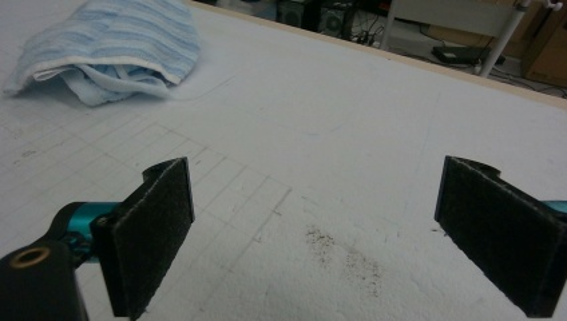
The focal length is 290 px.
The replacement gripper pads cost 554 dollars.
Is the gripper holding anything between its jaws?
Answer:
No, nothing
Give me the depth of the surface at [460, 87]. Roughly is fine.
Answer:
328 millimeters
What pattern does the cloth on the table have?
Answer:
The cloth has blue and white stripes.
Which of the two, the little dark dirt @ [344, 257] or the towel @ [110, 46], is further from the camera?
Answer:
the towel
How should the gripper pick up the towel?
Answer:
Pinch a raised fold of the fabric between the jaws and lift it gently.
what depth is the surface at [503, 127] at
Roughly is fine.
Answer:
276 millimeters
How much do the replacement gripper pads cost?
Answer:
554 dollars
